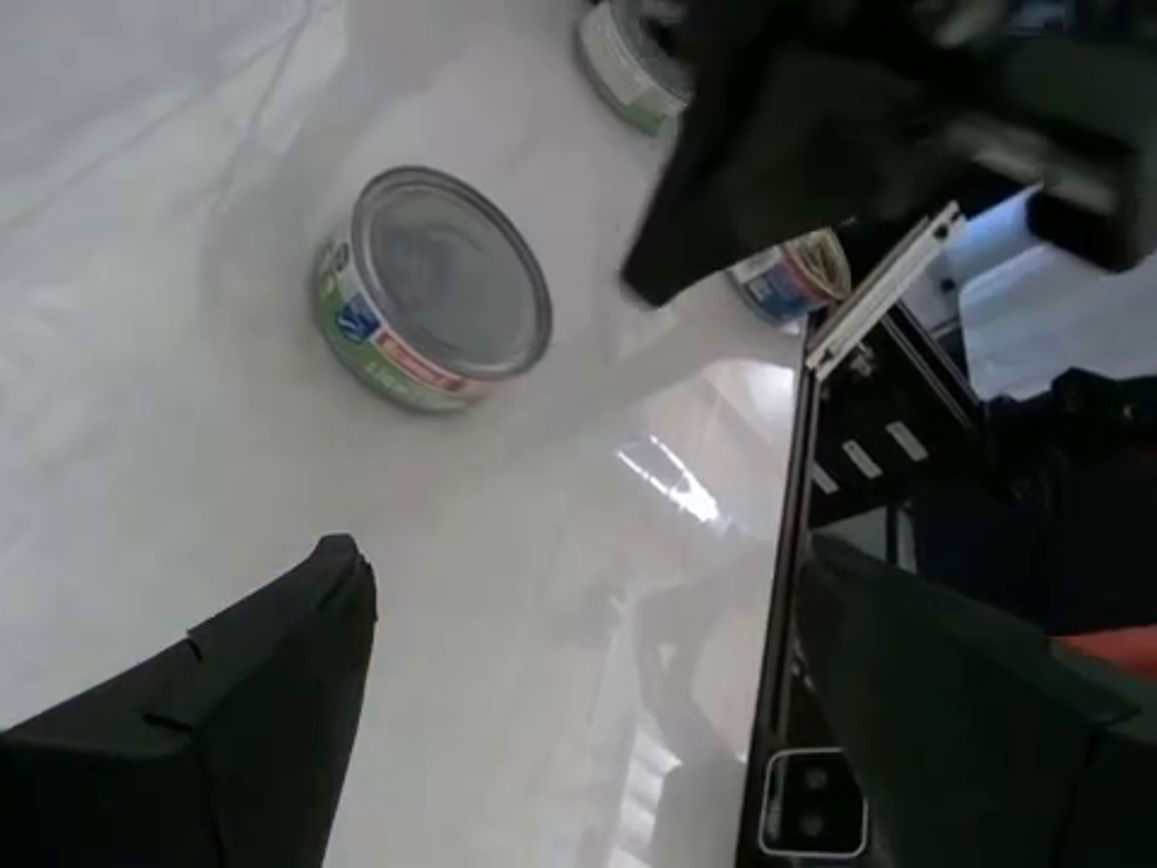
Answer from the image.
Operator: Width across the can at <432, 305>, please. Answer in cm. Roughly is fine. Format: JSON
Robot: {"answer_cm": 7}
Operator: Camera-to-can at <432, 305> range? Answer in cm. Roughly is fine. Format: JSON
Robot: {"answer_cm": 26}
